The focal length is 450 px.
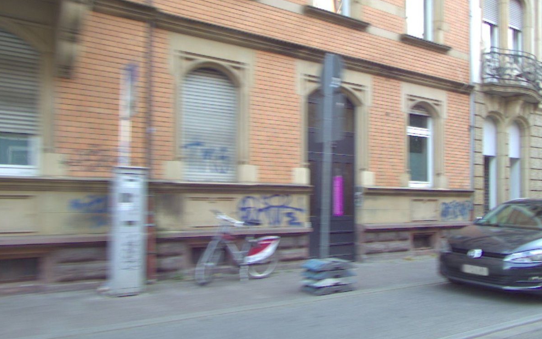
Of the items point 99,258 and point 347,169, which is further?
point 347,169

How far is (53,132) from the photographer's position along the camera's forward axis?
6.21 meters

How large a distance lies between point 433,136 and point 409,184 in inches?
52.9

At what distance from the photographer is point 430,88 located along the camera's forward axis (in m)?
11.2

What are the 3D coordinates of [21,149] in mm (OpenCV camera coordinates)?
(-3695, -286, 6502)

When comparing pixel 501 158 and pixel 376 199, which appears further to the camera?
pixel 501 158

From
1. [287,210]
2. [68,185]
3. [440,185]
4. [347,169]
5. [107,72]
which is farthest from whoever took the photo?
[440,185]

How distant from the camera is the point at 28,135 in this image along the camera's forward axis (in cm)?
628

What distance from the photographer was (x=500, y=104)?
12821mm

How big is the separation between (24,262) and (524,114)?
44.4 ft

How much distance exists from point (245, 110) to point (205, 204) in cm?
183

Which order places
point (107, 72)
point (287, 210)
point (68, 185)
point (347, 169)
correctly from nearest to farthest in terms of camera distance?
1. point (68, 185)
2. point (107, 72)
3. point (287, 210)
4. point (347, 169)

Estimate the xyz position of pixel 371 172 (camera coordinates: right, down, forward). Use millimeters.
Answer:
(2193, 78, 9943)

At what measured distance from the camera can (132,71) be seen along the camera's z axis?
632cm

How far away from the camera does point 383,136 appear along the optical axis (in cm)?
1019

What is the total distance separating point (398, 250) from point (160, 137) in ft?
19.7

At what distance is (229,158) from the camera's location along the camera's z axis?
824 cm

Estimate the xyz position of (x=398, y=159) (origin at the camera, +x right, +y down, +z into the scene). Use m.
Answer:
(2.93, -0.22, 10.43)

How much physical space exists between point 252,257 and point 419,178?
5642 mm

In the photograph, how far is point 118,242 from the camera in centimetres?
609

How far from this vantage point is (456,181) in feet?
38.4

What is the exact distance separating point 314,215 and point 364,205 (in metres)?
1.31

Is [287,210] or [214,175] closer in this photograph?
[214,175]
